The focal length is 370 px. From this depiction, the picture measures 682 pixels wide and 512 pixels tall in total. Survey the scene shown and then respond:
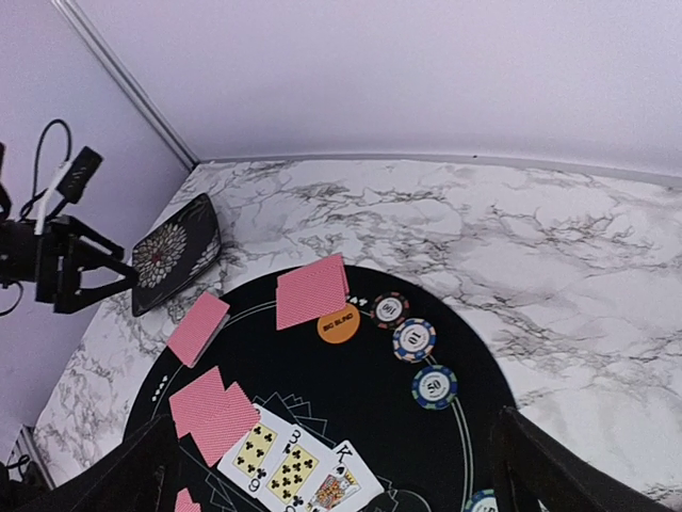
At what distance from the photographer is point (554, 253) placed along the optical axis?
1.105ft

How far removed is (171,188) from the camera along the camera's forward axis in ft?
2.654

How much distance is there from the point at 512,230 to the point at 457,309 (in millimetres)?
113

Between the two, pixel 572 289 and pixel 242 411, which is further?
pixel 242 411

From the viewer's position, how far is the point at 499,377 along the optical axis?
29.2cm

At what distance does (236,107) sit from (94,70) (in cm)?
35.3

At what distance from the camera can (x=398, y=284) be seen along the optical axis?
1.293 feet

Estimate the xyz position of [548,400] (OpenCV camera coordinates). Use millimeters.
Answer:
(186, 127, 262)

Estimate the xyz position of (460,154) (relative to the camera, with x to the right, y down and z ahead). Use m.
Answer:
(0.184, -0.142, 0.493)

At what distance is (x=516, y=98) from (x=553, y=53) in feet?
0.258

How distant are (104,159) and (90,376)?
1.450ft

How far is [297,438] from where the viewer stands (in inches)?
13.02

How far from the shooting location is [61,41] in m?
0.517

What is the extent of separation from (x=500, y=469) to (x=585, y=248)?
1.079ft

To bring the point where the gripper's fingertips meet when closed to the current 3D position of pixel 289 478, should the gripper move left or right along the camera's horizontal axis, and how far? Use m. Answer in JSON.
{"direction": "left", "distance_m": 0.043}

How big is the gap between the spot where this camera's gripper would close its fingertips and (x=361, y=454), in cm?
24.4

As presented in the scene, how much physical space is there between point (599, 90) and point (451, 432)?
0.388m

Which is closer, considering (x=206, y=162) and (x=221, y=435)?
(x=221, y=435)

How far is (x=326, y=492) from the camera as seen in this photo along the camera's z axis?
287mm

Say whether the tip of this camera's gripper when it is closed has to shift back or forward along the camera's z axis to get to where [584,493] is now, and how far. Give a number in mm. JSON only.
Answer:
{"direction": "back", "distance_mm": 44}

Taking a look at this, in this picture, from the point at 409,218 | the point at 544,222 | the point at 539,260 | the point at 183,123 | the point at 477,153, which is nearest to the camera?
the point at 539,260

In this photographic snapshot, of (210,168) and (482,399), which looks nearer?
(482,399)

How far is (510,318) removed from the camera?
32.1 centimetres

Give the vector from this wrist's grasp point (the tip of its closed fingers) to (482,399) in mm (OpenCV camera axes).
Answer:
(130, 76, 193)

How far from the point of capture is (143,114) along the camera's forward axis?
71.9cm

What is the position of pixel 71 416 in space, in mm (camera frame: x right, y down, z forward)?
(-452, 283, 483)

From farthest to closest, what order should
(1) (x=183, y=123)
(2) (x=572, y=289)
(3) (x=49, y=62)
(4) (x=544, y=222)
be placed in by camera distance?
1. (1) (x=183, y=123)
2. (3) (x=49, y=62)
3. (4) (x=544, y=222)
4. (2) (x=572, y=289)
